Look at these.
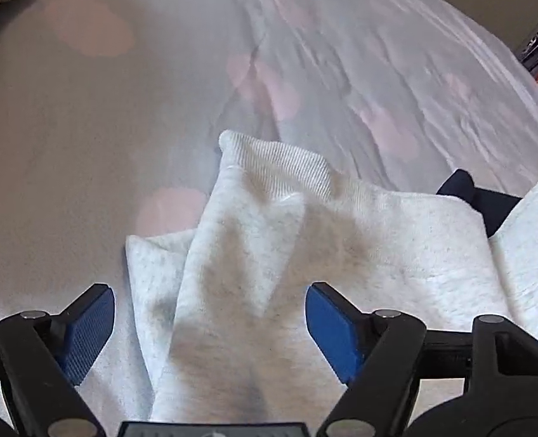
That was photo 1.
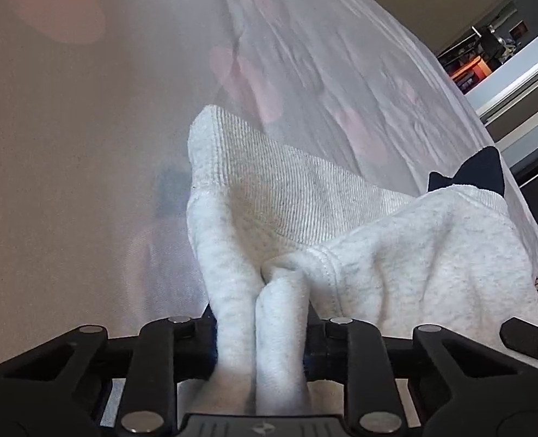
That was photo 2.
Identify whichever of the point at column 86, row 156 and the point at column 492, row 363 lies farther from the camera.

the point at column 86, row 156

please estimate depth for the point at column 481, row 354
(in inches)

3.3 inches

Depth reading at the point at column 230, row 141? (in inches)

7.5 inches

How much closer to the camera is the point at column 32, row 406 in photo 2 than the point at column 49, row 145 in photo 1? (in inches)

7.3 inches

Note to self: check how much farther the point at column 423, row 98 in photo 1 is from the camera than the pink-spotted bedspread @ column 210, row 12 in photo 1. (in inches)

5.8 inches

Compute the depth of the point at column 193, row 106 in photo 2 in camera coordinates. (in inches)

9.6 inches

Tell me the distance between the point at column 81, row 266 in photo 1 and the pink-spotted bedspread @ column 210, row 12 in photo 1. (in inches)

11.9 inches

